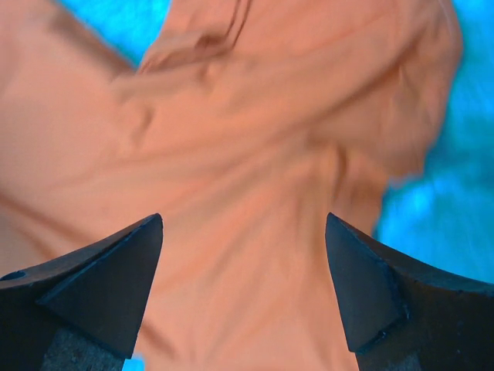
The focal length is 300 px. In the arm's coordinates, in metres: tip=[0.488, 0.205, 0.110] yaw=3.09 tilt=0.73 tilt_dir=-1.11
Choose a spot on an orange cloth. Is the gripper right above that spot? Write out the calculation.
Orange cloth: pixel (255, 154)
Spot straight below the gripper: (292, 182)
Error right in the picture ≈ -0.030 m
Error up in the picture ≈ 0.018 m
Picture right, in the arm's axes = (cos(yaw), sin(yaw)) = (cos(3.09), sin(3.09)) = (-0.999, 0.052)
Picture up, in the arm's axes = (-sin(yaw), cos(yaw)) = (-0.052, -0.999)
Move = error right * picture right + error up * picture up = -0.030 * (-0.999, 0.052) + 0.018 * (-0.052, -0.999) = (0.029, -0.020) m
New position = tip + move = (0.488, 0.205) + (0.029, -0.020) = (0.517, 0.185) m
Distance to move = sqrt(0.029^2 + (-0.020)^2) = 0.035 m
Lined up (within 0.02 m)? 0.035 >= 0.02, so no
